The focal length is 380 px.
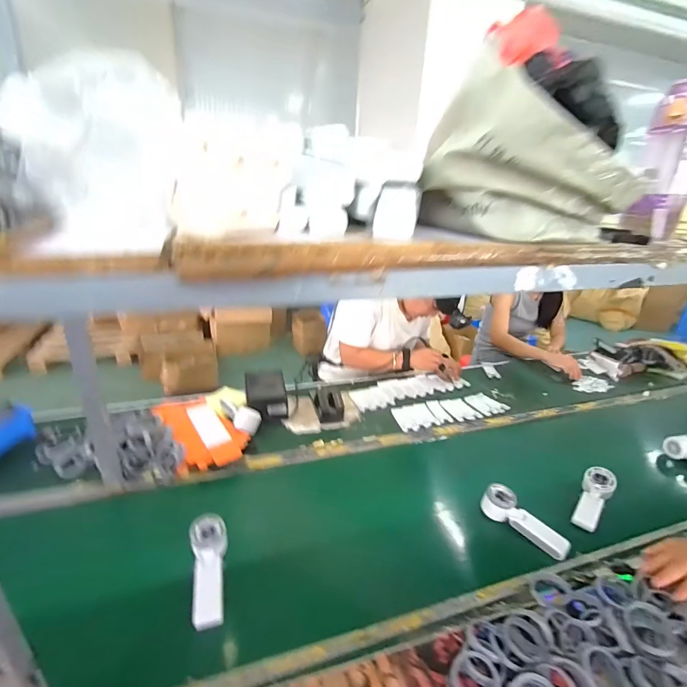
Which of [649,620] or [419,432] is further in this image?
[419,432]

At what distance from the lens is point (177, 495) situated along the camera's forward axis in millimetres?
854

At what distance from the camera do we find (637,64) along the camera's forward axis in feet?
4.936

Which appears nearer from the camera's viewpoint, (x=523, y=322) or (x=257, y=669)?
(x=257, y=669)

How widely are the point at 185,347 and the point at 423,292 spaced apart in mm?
2559

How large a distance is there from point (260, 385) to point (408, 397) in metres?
0.458

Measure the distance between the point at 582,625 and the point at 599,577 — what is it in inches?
3.87

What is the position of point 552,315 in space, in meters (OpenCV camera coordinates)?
(0.902, -0.120, 1.623)

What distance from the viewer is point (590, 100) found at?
1.163ft

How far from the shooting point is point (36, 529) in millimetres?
717

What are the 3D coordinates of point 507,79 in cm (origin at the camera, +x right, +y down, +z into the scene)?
(15.1, -24.3, 34.7)

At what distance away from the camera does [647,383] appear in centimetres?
127.5

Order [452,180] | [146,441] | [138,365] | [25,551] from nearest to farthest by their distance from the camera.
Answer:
[452,180] < [25,551] < [146,441] < [138,365]

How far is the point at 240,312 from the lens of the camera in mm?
2866

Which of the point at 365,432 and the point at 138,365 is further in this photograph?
the point at 138,365

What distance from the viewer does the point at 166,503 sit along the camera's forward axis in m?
0.840

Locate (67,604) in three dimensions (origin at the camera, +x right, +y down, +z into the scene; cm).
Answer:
(-52.3, 49.5, 71.4)

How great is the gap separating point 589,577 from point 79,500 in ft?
3.171

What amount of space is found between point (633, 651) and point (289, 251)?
0.720 metres

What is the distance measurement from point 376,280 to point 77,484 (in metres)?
0.828

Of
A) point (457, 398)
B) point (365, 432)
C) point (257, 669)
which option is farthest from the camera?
point (457, 398)

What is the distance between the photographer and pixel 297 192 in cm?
45.3

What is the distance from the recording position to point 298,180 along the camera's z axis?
1.469ft
